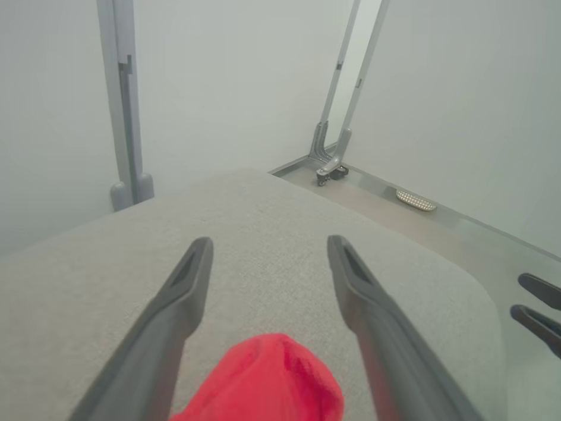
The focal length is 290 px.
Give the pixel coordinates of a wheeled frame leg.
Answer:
(332, 163)

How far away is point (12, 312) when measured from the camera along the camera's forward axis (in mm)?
222

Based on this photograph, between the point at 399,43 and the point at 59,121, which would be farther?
the point at 399,43

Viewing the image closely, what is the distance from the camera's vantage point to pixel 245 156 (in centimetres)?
104.8

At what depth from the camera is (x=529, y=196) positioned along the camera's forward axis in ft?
3.044

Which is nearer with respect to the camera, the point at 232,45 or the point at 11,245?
the point at 11,245

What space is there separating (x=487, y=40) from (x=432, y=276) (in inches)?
33.52

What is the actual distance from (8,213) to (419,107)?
1.168 meters

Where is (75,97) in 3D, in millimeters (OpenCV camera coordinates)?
(-370, -205, 519)

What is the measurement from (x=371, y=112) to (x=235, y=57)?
0.568 m

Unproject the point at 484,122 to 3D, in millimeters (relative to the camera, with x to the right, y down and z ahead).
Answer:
(653, -281, 940)

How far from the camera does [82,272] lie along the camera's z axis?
0.897ft

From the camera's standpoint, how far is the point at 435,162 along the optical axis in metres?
1.057

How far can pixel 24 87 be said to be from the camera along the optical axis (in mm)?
448

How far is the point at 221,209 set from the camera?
42.6cm

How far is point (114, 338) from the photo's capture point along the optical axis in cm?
22.3

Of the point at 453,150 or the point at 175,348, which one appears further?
the point at 453,150

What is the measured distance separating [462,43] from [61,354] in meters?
1.181
